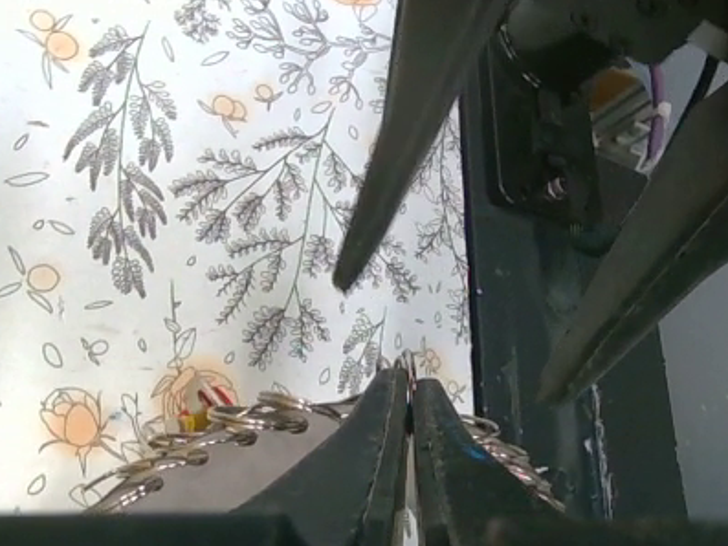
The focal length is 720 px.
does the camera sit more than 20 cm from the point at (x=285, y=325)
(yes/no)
Yes.

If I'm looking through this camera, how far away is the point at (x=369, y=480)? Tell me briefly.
Estimated at 8.7 cm.

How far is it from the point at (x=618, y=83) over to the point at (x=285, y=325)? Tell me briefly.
Approximately 27.4 cm.

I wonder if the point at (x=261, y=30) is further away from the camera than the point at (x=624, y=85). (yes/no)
No.

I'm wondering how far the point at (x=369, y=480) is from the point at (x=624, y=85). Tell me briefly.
approx 39.9 cm

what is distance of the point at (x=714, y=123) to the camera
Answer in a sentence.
Its depth is about 12.8 cm.

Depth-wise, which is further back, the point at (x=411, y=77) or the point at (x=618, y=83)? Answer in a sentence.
The point at (x=618, y=83) is more distant.

